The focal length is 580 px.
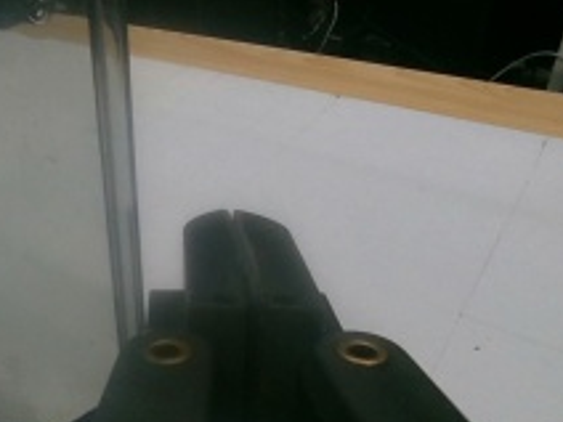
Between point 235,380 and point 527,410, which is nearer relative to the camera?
point 235,380

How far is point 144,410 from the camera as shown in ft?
0.195

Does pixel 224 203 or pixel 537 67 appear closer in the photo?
pixel 224 203

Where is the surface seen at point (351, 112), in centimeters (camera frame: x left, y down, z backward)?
(-4.1, -5.9, -36.7)

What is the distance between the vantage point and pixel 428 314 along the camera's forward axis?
0.233 meters

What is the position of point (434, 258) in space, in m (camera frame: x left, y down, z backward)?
(-0.064, 0.021, -0.260)

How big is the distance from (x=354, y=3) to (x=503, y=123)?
1510 millimetres

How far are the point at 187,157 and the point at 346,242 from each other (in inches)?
4.38

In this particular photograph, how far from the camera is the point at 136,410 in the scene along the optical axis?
5.9 cm

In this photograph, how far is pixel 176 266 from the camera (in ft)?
0.828

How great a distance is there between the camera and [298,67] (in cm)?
45.0

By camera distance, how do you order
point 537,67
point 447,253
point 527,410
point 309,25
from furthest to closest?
point 309,25
point 537,67
point 447,253
point 527,410

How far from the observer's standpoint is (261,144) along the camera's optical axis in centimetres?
33.8

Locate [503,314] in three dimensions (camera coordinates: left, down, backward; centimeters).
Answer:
(-8.3, 4.0, -23.4)

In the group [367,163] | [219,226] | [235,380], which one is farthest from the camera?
[367,163]

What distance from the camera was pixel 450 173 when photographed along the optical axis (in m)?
0.312

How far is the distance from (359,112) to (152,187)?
139mm

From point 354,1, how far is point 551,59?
0.547m

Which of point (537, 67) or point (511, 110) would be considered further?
point (537, 67)

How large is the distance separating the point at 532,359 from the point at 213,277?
169 mm

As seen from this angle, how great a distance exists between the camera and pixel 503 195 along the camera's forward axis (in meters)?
0.298

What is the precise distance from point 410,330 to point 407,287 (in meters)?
0.023

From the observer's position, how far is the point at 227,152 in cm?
33.1
